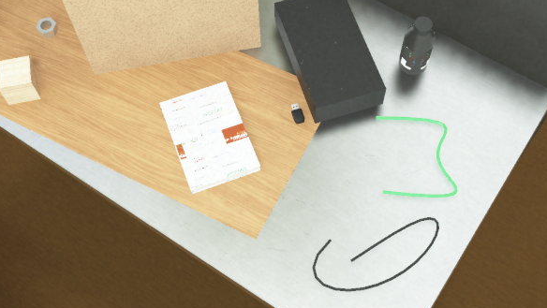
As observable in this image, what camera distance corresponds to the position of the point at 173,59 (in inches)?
52.36

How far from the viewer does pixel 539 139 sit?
2.286 meters

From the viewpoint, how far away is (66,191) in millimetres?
2238

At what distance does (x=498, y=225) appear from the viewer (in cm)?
216.6

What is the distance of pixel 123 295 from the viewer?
6.875 ft

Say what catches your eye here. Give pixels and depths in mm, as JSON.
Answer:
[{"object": "block", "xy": [18, 80], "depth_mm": 1259}, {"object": "bottle", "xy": [417, 46], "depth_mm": 1242}, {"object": "book", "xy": [209, 137], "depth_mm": 1249}]

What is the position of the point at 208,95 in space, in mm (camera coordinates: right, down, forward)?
(-112, -102, 1285)

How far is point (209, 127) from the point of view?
4.122ft

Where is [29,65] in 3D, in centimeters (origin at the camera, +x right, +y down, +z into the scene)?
(-41.5, -15.1, 127.2)

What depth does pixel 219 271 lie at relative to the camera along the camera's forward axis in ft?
3.844

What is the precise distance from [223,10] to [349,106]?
0.867 feet

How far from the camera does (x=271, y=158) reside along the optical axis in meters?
1.247
